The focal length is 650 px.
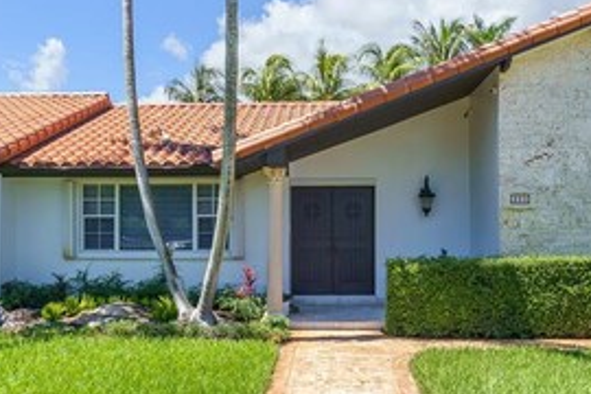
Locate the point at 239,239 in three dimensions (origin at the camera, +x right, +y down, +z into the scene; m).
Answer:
(-1.24, 0.98, 14.65)

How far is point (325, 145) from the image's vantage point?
46.2 feet

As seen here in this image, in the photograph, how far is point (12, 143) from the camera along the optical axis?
14209 mm

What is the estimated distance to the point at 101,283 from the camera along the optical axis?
46.5ft

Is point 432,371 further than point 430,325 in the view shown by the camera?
No

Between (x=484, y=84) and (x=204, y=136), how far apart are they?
6.57 metres

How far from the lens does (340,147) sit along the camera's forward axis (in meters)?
15.3

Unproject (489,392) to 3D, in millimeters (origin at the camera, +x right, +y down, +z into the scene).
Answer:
(2267, 2295, 7413)

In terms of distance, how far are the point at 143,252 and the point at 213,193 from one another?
2062 mm

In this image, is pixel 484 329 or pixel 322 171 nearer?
pixel 484 329

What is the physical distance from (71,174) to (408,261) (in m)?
7.56

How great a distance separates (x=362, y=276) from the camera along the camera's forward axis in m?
15.4

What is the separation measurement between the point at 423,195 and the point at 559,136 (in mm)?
3347

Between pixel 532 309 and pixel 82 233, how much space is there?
9797mm

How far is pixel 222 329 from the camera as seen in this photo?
447 inches

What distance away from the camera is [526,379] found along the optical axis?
313 inches

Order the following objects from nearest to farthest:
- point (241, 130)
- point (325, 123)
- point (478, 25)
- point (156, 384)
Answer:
point (156, 384) < point (325, 123) < point (241, 130) < point (478, 25)

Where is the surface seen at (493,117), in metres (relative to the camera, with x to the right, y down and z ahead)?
(4.00, -1.59, 13.13)

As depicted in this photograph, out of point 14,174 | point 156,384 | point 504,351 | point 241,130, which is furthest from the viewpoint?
point 241,130

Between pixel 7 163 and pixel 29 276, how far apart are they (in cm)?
255

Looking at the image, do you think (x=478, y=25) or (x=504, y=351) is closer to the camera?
(x=504, y=351)

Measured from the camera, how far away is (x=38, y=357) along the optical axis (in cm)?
945

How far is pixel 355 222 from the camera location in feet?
50.4
